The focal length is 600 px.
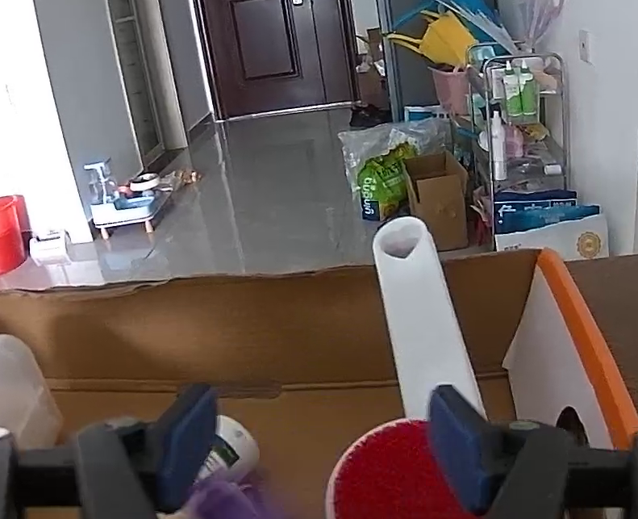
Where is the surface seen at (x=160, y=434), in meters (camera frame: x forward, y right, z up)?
(0.103, -0.029, -0.032)

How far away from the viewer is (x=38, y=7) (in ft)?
7.283

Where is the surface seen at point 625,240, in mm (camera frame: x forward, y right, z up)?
(1307, 732, 44)

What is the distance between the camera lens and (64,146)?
8.048 feet

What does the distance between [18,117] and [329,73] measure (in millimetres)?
2530

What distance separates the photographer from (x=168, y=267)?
2357 mm

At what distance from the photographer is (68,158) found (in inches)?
98.49

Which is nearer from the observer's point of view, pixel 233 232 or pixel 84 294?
pixel 84 294

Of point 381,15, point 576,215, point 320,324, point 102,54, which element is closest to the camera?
point 320,324

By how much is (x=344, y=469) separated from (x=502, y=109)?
5.370 feet

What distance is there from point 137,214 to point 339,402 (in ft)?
8.324

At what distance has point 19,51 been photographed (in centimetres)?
225.6

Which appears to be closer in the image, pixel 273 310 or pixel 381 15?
pixel 273 310

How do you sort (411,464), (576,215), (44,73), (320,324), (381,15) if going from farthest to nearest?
(381,15)
(44,73)
(576,215)
(320,324)
(411,464)

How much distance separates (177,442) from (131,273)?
235.5 cm

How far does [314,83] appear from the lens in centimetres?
439.6

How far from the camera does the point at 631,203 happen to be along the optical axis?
1248 mm

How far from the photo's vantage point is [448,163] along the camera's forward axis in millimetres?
2152

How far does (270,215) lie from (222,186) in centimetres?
59.5

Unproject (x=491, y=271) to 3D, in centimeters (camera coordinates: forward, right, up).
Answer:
(25.8, 7.6, -0.5)

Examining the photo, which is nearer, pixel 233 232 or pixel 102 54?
pixel 233 232

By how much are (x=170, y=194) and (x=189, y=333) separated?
289.2 centimetres

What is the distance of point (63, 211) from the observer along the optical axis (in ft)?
8.506
